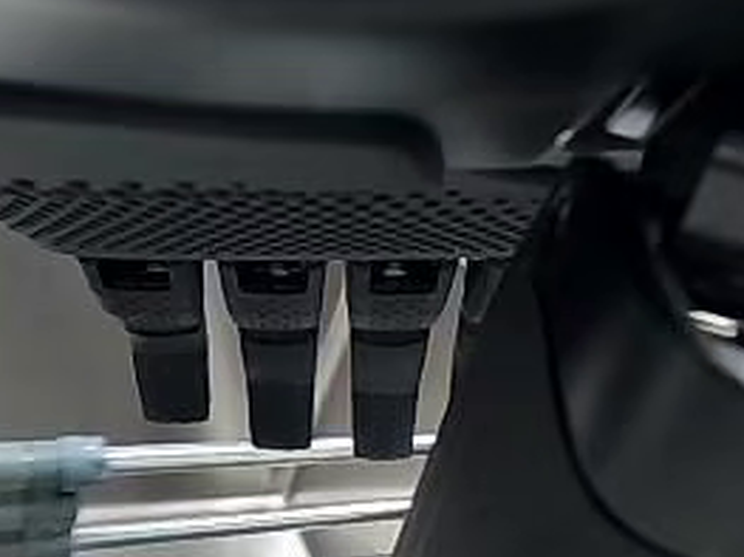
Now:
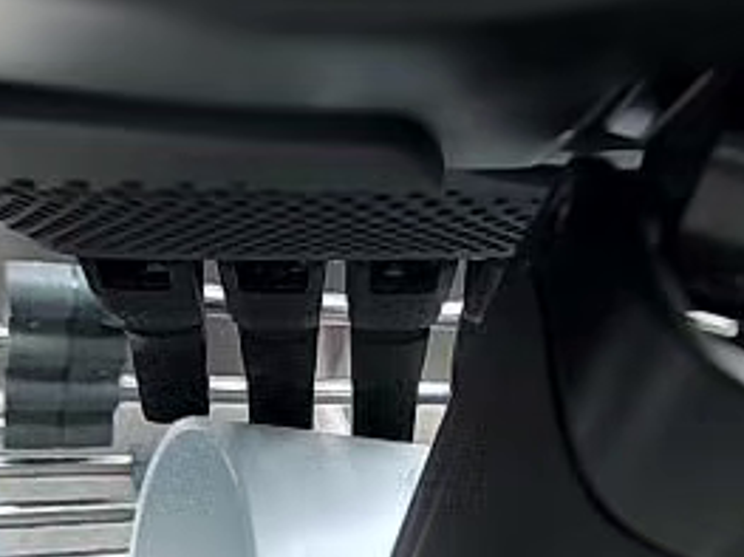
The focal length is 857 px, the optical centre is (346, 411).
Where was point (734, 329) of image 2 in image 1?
on the gripper
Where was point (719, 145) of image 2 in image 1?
on the gripper
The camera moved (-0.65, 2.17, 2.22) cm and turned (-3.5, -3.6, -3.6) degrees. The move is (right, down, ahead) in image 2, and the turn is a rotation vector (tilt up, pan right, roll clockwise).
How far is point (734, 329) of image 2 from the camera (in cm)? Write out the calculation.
Same point in image 1: it moves with the camera, so can't triangulate
Depth by eye ≈ 5.8 cm
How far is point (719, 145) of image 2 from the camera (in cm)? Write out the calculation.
Same point in image 1: it moves with the camera, so can't triangulate
Depth by eye ≈ 5.2 cm
